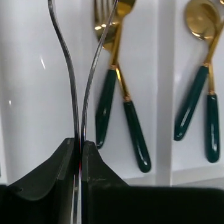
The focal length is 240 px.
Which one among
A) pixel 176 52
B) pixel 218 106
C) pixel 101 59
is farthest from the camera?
pixel 218 106

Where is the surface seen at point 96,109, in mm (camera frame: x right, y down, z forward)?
(-16, -3, 246)

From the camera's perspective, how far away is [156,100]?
0.267 m

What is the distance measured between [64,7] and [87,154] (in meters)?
0.163

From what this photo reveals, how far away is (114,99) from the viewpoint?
0.822 feet

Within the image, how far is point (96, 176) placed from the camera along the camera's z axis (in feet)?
0.286

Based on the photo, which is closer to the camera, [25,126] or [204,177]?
[25,126]

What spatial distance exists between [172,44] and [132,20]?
47mm

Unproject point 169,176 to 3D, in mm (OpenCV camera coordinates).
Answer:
(66, 75, 285)

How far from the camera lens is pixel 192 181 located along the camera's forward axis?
30.3cm

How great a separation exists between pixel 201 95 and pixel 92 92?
0.402 feet

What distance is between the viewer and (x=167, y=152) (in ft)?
0.916

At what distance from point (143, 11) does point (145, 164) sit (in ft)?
0.515

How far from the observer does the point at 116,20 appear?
0.236 metres

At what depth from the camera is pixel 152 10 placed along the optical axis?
0.250 meters

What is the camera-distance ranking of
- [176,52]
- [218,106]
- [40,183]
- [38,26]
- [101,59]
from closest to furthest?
1. [40,183]
2. [38,26]
3. [101,59]
4. [176,52]
5. [218,106]

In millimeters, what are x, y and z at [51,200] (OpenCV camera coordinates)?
(-16, 23, 61)

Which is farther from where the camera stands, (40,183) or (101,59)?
(101,59)

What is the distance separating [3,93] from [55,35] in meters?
0.073

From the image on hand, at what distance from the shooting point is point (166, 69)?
259mm

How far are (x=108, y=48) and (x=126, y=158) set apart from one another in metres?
0.118

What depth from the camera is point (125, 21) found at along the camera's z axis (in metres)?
0.243

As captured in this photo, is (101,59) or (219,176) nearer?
(101,59)
